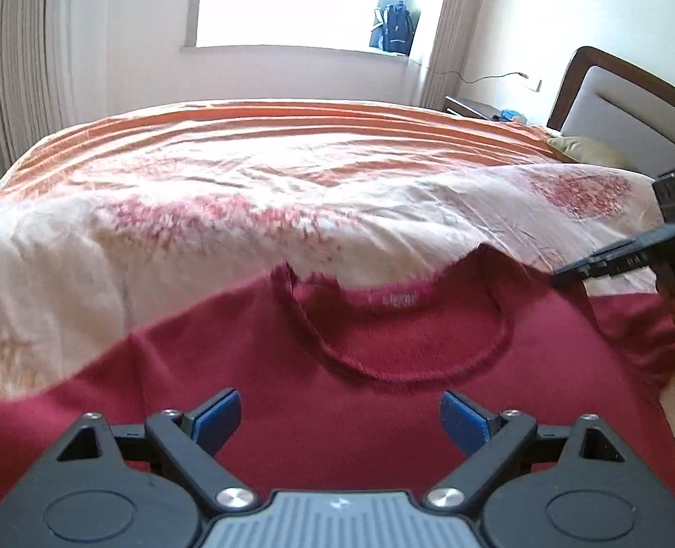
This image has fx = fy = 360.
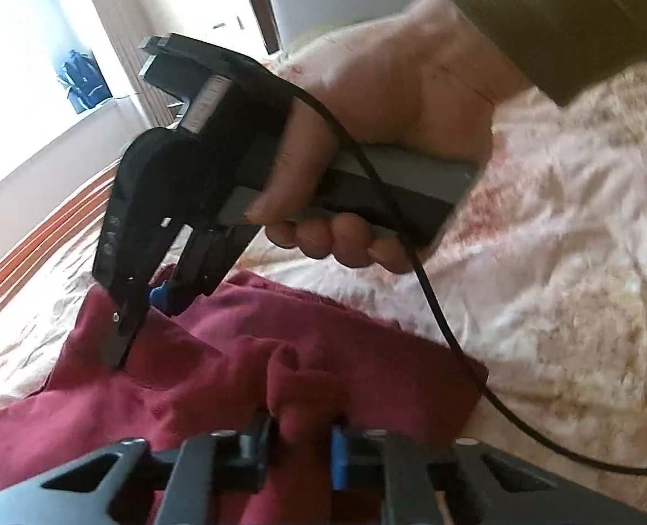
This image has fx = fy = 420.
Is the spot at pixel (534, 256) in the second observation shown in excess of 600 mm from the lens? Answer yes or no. No
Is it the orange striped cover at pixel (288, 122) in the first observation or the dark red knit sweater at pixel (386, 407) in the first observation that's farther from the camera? The orange striped cover
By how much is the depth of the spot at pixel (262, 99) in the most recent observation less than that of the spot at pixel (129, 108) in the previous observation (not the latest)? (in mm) 1581 mm
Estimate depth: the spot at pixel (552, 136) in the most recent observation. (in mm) 356 mm
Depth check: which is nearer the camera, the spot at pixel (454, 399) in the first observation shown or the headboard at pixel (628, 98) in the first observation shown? The spot at pixel (454, 399) in the first observation shown
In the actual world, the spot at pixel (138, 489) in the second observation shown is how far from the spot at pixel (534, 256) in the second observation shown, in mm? 259 mm
